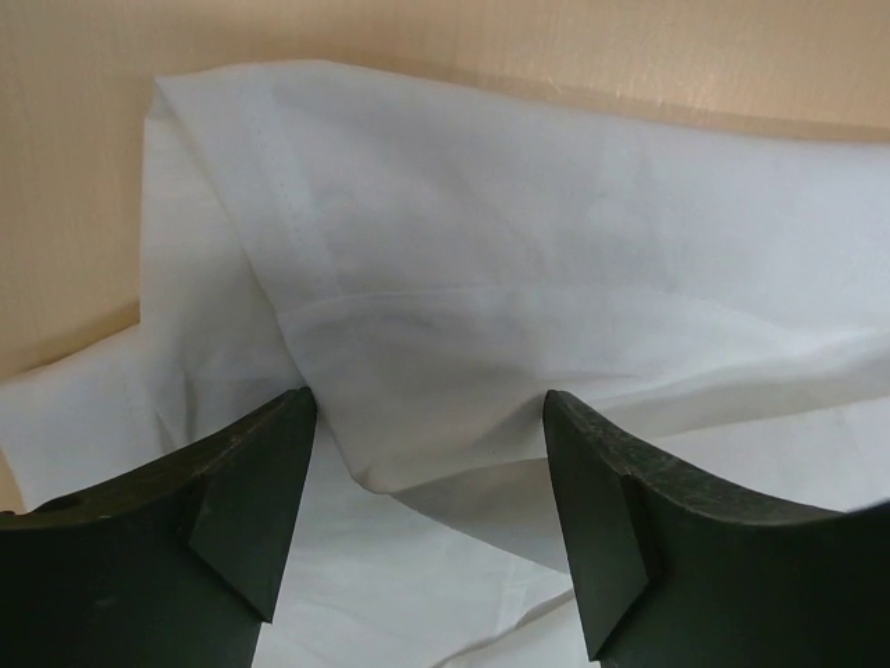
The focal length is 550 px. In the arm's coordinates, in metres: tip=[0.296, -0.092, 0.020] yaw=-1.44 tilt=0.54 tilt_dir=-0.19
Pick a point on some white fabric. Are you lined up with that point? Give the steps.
White fabric: at (434, 253)
Going straight down, the gripper lands at: (426, 397)
Gap right in the image ≈ 0.003 m
Gap up in the image ≈ 0.040 m
Image right, in the arm's axes = (cos(yaw), sin(yaw)) = (cos(-1.44), sin(-1.44)) = (0.130, -0.991)
Image up, in the arm's axes = (-sin(yaw), cos(yaw)) = (0.991, 0.130)
Move = gap right × image right + gap up × image up = 0.003 × (0.130, -0.991) + 0.040 × (0.991, 0.130) = (0.040, 0.002) m
Target = tip + move = (0.296, -0.092) + (0.040, 0.002) = (0.336, -0.090) m
Distance to move = √(0.040² + 0.002²) = 0.040 m
Lined up (within 0.02 m)? 0.040 ≥ 0.02, so no
